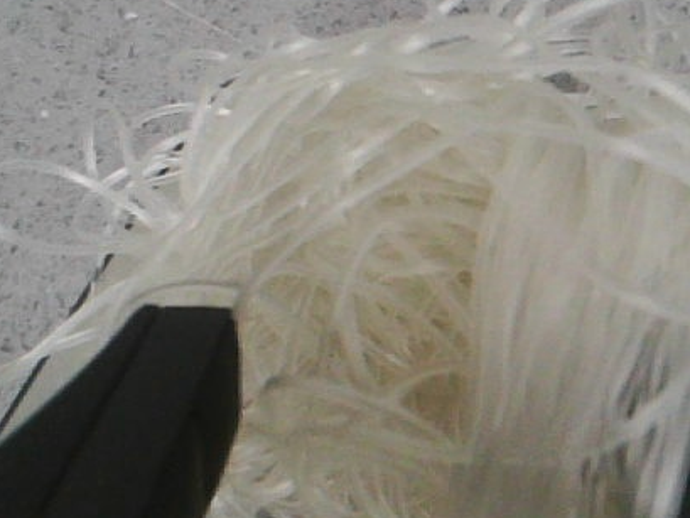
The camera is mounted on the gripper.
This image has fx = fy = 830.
**Question:** Depth reading at the spot at pixel [260, 91]? Tell me briefly.
**Answer:** The spot at pixel [260, 91] sits about 13.1 cm away.

**Question:** how far apart the spot at pixel [483, 130] and the spot at pixel [525, 73]
Tell me briefly.
**Answer:** About 1.4 cm.

**Question:** From where this photo was taken, how far away is the spot at pixel [409, 493]? Tell me briefly.
**Answer:** Estimated at 11.0 cm.

**Question:** the camera and the spot at pixel [545, 171] less than 20 cm apart?
**Answer:** Yes.

**Question:** Where along the depth axis is the spot at pixel [198, 280], counting from the camera? Tell me briefly.
**Answer:** The depth is 12.5 cm.

**Question:** From the spot at pixel [260, 91], how far is the spot at pixel [409, 493]? Tell me briefly.
**Answer:** About 6.4 cm, straight-line.

